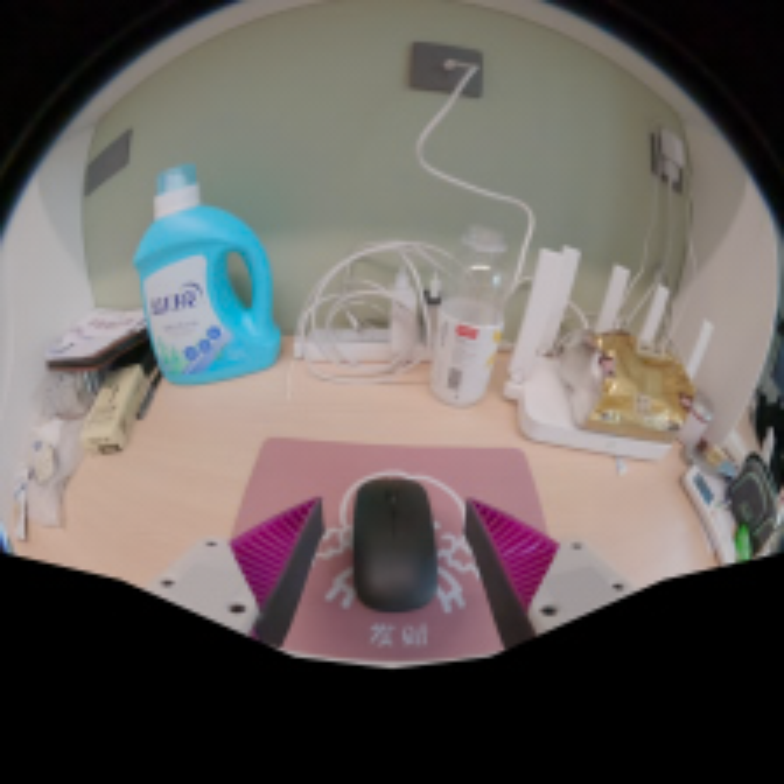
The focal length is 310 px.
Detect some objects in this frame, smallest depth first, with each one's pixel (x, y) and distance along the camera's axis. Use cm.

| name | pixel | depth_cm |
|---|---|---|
| pink mouse pad | [330, 624] | 15.9 |
| black computer mouse | [393, 537] | 18.6 |
| clear plastic bottle | [470, 316] | 26.9 |
| white wifi router | [544, 404] | 29.6 |
| blue detergent bottle | [197, 330] | 30.2 |
| white power strip | [372, 344] | 38.5 |

